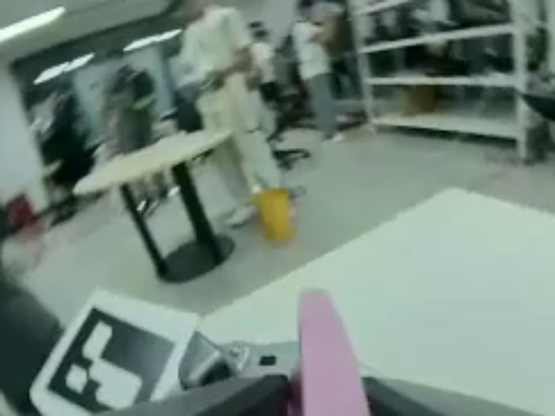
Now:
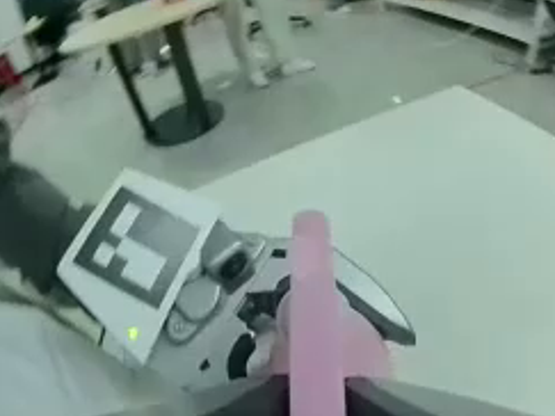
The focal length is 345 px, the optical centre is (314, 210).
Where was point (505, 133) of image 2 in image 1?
[508, 222]
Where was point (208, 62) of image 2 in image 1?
[217, 200]
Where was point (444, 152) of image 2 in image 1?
[449, 252]
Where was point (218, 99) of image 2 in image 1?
[227, 233]
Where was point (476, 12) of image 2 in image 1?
[462, 120]
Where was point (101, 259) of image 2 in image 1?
[74, 383]
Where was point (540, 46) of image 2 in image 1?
[528, 139]
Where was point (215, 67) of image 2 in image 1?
[224, 204]
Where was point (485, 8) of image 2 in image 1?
[469, 114]
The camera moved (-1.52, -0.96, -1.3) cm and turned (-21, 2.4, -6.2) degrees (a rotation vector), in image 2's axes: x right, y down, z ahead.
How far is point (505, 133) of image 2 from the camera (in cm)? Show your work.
Same point in image 1: (508, 222)
Lens distortion: too large to triangulate
Depth ≈ 46.4 cm
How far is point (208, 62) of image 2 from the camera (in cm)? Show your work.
Same point in image 1: (217, 200)
Lens distortion: too large to triangulate
Depth ≈ 274.7 cm
